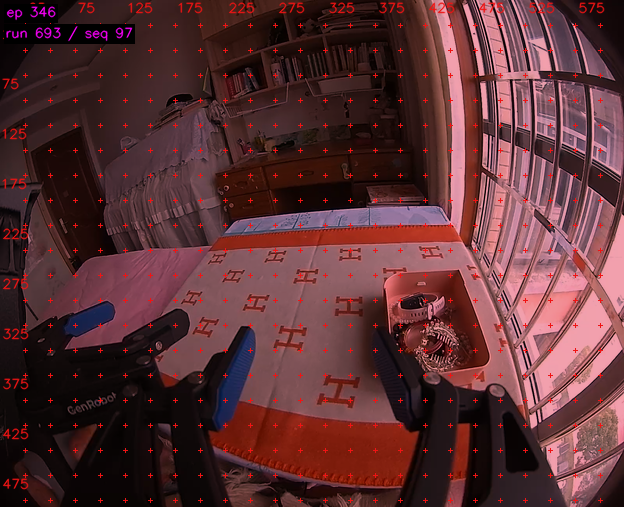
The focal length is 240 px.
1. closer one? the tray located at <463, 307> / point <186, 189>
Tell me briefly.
Looks like the tray located at <463, 307>.
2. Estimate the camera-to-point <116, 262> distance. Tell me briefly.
It's about 110.0 centimetres away.
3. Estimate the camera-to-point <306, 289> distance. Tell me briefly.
It's about 44.6 centimetres away.
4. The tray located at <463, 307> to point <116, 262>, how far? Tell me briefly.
About 164.6 centimetres, straight-line.
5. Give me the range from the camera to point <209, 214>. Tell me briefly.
Estimated at 148.1 centimetres.
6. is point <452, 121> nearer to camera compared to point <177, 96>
yep
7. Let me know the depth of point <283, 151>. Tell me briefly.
It's roughly 145.7 centimetres from the lens.
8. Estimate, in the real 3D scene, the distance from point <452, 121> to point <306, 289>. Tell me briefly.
Approximately 68.0 centimetres.
